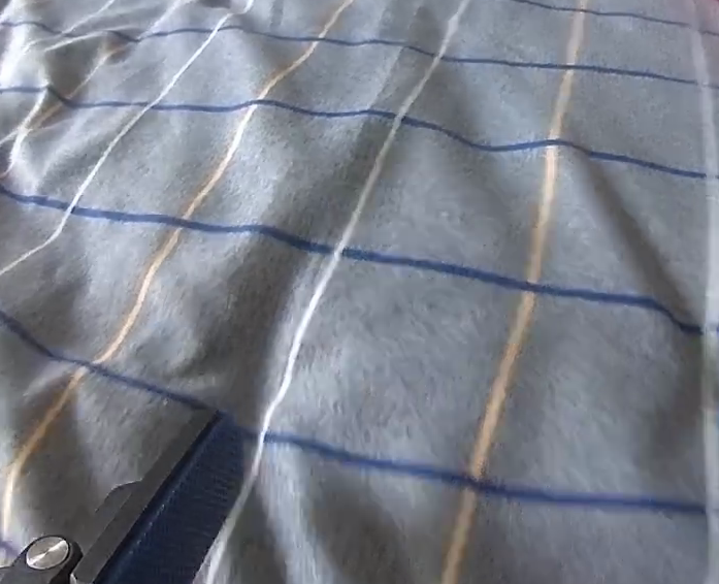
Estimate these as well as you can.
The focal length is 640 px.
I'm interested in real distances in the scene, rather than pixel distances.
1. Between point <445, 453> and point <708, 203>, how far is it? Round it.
0.10 m
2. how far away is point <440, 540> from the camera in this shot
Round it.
0.12 m
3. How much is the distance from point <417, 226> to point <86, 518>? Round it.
0.11 m
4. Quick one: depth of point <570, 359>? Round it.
0.13 m
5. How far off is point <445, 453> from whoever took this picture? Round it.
0.13 m
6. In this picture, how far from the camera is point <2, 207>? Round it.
0.20 m
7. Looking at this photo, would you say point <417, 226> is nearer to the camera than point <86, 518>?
no
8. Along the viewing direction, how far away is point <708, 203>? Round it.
0.16 m
